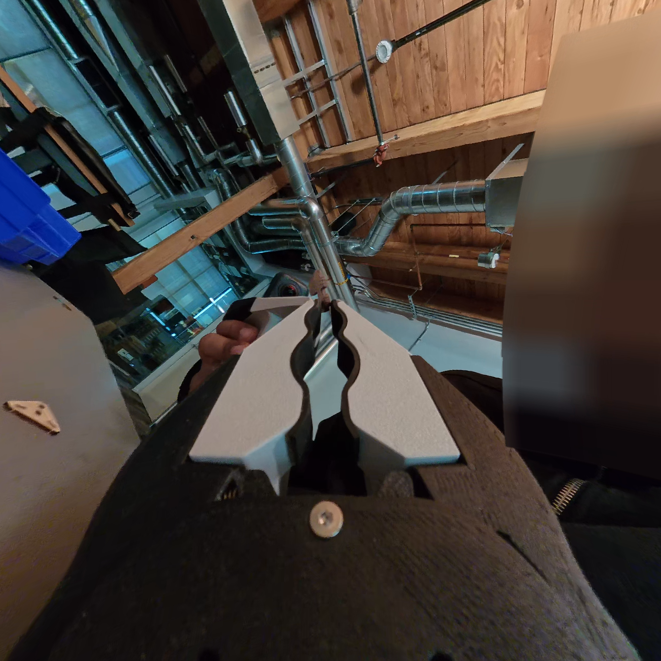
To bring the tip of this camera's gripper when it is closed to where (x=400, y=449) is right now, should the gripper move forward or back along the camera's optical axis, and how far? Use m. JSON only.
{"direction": "back", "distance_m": 0.087}

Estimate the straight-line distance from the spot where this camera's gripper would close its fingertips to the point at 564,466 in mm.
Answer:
242

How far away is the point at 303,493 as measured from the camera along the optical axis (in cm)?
27.1

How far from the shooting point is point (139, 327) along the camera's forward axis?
486.1 centimetres

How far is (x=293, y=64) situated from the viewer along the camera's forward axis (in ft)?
9.329

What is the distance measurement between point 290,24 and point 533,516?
3852mm

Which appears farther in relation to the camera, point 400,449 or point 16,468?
point 16,468

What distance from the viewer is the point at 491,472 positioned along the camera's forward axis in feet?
0.202

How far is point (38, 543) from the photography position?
103 millimetres

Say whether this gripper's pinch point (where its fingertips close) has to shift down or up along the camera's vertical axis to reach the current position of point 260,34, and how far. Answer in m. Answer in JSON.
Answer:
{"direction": "up", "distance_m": 2.310}

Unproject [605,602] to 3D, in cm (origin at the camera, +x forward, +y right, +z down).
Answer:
(15.6, 15.5, 15.4)

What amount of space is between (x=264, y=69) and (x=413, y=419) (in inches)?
123.00

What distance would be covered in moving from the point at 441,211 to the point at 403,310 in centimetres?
150.5

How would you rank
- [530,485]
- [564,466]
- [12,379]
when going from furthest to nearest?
[564,466] → [12,379] → [530,485]

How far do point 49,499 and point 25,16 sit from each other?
7.802 m

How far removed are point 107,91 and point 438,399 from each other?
705.7 centimetres

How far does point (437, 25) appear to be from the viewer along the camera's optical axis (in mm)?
1875

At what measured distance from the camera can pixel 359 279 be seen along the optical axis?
384.6 cm

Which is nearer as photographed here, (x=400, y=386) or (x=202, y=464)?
(x=202, y=464)

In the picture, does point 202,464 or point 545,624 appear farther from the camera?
point 202,464

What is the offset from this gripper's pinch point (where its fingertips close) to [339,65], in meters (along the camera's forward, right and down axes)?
(2.409, 0.087, -2.430)

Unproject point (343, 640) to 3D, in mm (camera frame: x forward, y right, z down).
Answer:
(38, 2, 42)

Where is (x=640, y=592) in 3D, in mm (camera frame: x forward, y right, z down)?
(154, 173, 146)

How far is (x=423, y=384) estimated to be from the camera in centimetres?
8.4

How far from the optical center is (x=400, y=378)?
0.284 ft

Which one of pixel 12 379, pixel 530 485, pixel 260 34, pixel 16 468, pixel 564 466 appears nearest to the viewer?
pixel 530 485

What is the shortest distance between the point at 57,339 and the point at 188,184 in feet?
18.985
